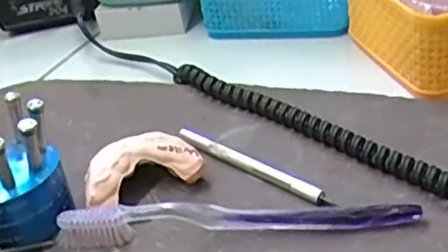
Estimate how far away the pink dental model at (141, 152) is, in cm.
37.4
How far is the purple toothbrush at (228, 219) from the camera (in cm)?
33.9
